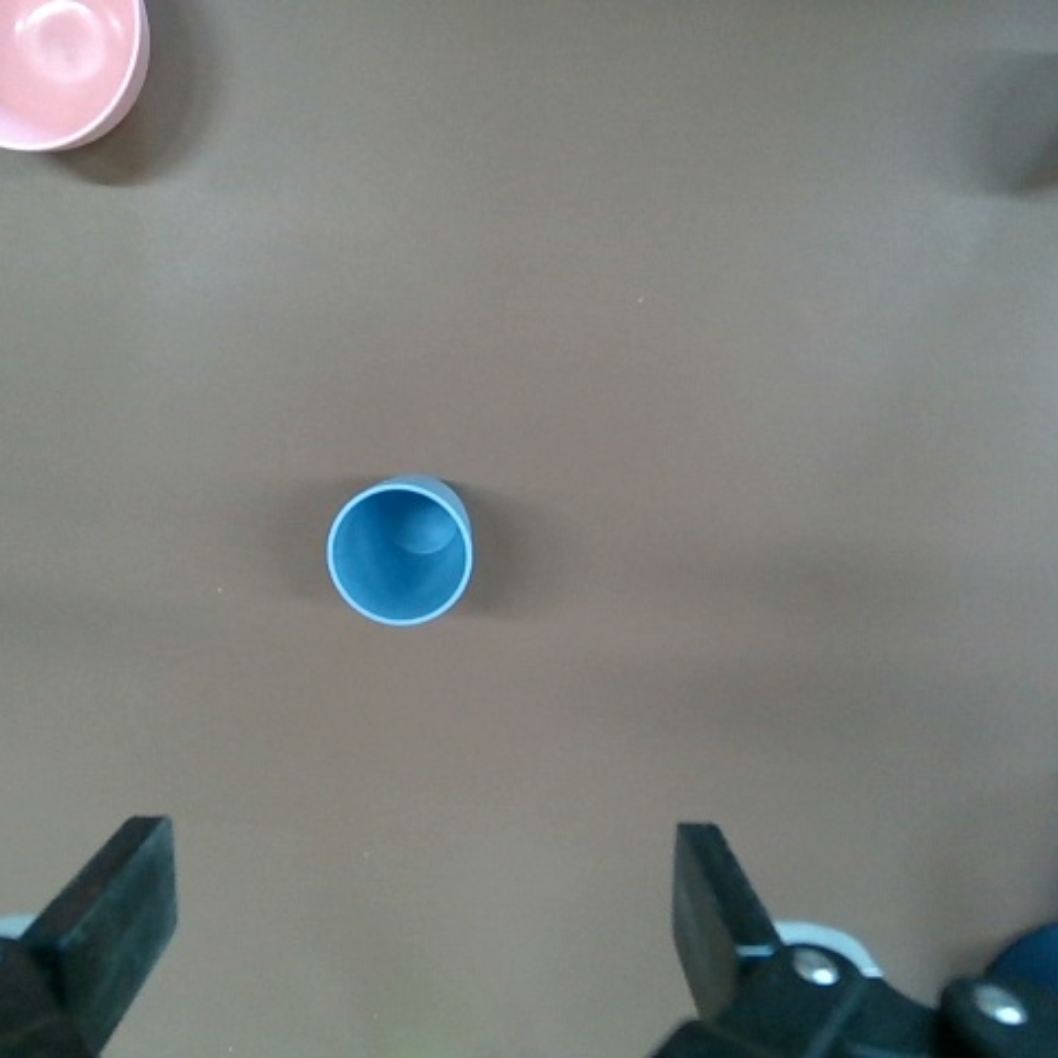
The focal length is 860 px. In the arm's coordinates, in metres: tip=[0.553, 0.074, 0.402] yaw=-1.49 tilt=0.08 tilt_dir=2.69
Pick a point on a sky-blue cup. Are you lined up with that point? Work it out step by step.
Sky-blue cup: at (402, 538)
Going straight down, the gripper lands at: (491, 508)
Offset right in the image: about -0.059 m
Offset up in the image: about -0.019 m
Image right, in the arm's axes = (cos(yaw), sin(yaw)) = (cos(-1.49), sin(-1.49)) = (0.081, -0.997)
Image up, in the arm's axes = (-sin(yaw), cos(yaw)) = (0.997, 0.081)
Move = offset right * image right + offset up * image up = -0.059 * (0.081, -0.997) + (-0.019) * (0.997, 0.081) = (-0.024, 0.057) m
New position = tip + move = (0.553, 0.074) + (-0.024, 0.057) = (0.529, 0.131) m
Length of the move = sqrt((-0.024)^2 + 0.057^2) = 0.062 m
Lined up (within 0.02 m)? 0.062 >= 0.02, so no
